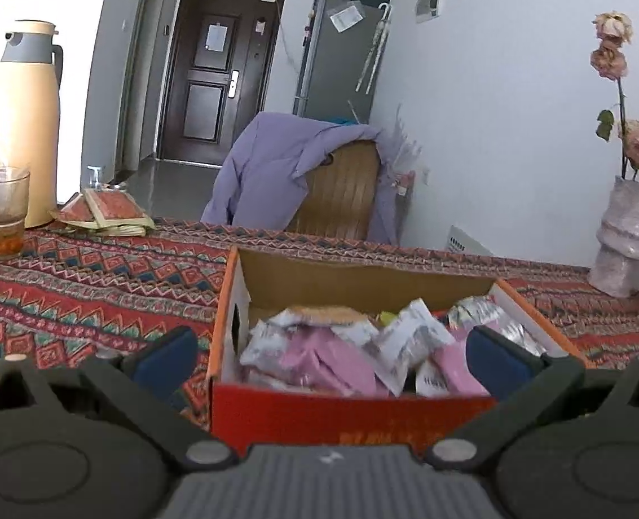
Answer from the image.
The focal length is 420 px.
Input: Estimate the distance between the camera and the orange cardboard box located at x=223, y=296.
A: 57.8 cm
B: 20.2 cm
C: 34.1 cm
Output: C: 34.1 cm
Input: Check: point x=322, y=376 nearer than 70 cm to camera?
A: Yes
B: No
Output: A: Yes
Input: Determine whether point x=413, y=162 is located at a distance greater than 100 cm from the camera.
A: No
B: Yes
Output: B: Yes
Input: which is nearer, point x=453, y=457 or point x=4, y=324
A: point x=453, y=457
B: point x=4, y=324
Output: A: point x=453, y=457
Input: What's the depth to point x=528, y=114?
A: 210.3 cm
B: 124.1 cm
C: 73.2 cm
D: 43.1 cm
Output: B: 124.1 cm
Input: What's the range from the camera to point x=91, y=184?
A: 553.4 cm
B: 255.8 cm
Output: B: 255.8 cm
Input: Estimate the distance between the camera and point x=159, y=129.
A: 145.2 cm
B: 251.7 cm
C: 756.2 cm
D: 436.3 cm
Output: D: 436.3 cm
